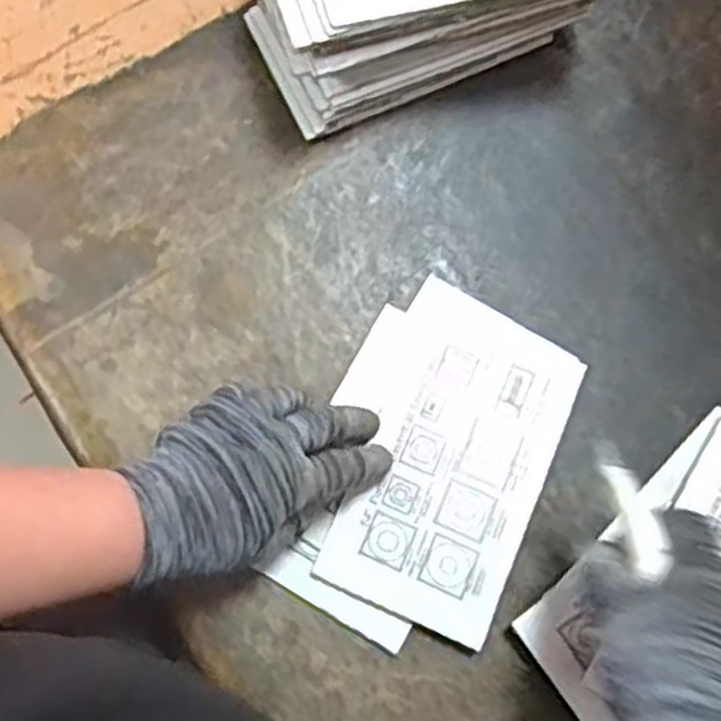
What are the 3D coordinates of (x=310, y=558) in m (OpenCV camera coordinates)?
(-0.027, 0.105, 0.472)

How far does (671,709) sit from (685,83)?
0.380 meters

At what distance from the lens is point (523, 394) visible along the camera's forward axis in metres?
0.499

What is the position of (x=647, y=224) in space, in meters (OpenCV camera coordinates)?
(0.169, -0.081, 0.541)

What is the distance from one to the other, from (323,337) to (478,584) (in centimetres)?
15.8

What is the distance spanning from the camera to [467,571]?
0.474 m

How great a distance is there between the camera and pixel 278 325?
0.509 metres

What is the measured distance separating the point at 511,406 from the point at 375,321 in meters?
0.089

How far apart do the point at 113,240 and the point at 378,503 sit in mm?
217

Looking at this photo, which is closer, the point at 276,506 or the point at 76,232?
the point at 276,506

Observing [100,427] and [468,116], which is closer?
[100,427]

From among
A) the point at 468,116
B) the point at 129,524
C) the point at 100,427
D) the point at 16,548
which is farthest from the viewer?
the point at 468,116

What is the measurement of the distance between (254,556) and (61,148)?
0.908 feet

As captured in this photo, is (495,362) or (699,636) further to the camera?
(495,362)

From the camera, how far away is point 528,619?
47.1 centimetres

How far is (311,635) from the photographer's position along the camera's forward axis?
1.547 feet

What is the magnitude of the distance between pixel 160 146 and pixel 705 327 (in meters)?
0.338

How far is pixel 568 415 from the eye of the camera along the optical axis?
1.632 ft

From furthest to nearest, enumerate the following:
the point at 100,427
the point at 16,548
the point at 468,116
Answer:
the point at 468,116
the point at 100,427
the point at 16,548

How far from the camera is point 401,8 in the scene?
1.495ft

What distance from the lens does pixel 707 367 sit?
525 millimetres

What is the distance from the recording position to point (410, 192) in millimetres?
529

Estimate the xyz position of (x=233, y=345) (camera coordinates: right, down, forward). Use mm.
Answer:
(-73, -9, 504)
